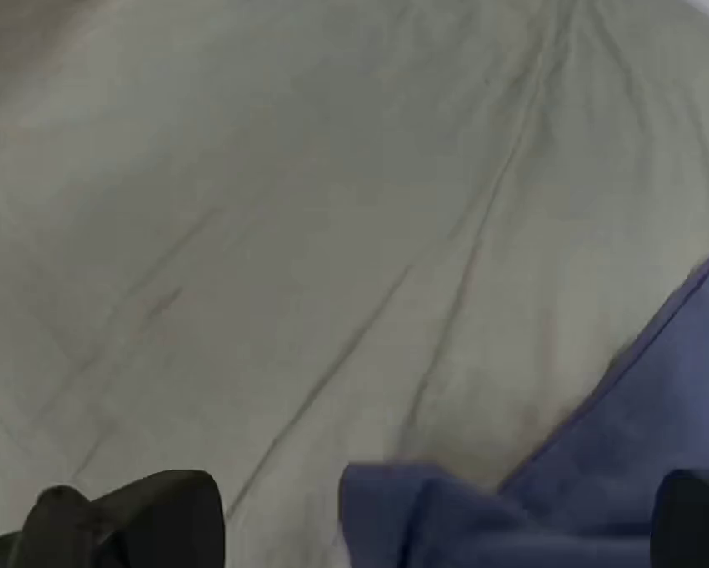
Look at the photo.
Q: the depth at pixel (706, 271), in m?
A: approx. 0.271 m
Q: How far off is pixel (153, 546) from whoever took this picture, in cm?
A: approx. 7.2 cm
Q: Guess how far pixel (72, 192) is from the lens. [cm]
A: approx. 20.6 cm
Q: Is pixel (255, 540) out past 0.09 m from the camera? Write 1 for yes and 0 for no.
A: 1
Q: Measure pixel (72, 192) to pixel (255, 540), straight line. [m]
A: approx. 0.175 m
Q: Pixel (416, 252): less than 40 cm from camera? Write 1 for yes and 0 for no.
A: 1
